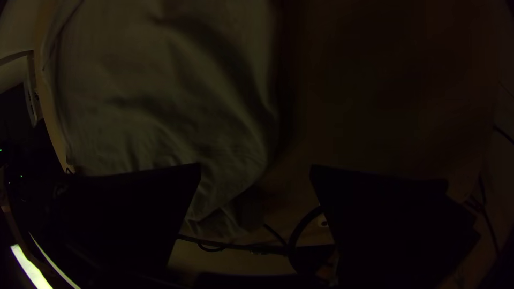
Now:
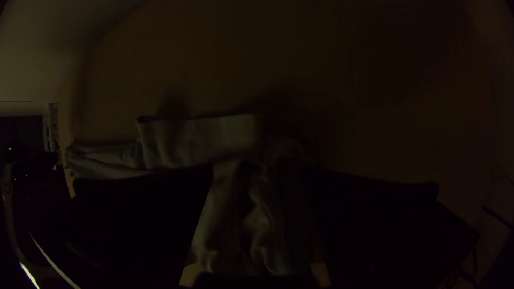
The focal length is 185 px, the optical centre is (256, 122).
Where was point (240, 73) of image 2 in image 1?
out of view
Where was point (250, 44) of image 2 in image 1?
out of view
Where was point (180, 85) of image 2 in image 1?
out of view
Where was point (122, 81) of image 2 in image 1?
out of view
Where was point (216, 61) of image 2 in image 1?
out of view
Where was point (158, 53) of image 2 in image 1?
out of view
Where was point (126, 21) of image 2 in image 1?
out of view
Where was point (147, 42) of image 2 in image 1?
out of view
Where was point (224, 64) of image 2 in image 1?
out of view
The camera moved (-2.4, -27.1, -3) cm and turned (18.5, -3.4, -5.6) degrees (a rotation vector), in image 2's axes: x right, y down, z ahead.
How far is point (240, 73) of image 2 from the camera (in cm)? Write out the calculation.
Match in image 1: out of view, so can't triangulate
Depth ≈ 18.0 cm
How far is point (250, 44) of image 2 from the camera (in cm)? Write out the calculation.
Match in image 1: out of view, so can't triangulate
Depth ≈ 17.6 cm
